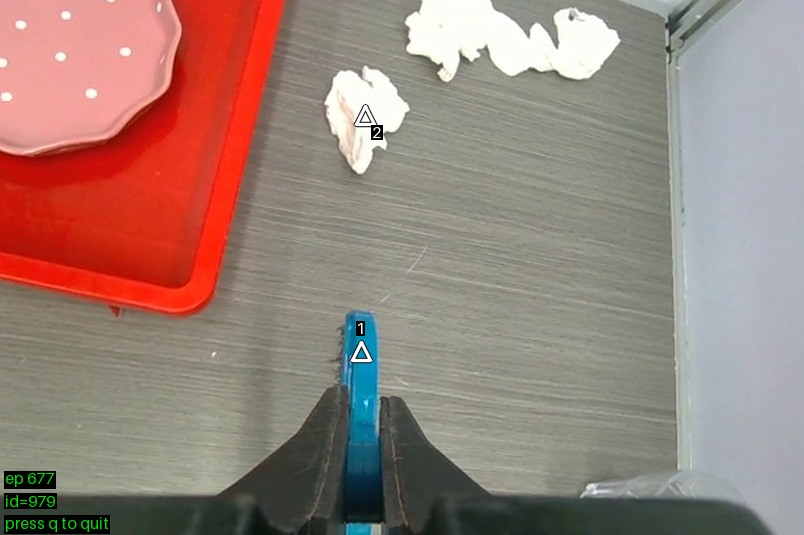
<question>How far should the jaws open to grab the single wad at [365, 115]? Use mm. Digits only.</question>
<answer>56</answer>
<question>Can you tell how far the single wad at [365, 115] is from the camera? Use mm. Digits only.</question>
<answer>416</answer>
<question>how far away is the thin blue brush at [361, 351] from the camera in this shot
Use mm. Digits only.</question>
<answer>129</answer>
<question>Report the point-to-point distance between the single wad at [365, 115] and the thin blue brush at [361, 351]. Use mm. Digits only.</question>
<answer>334</answer>
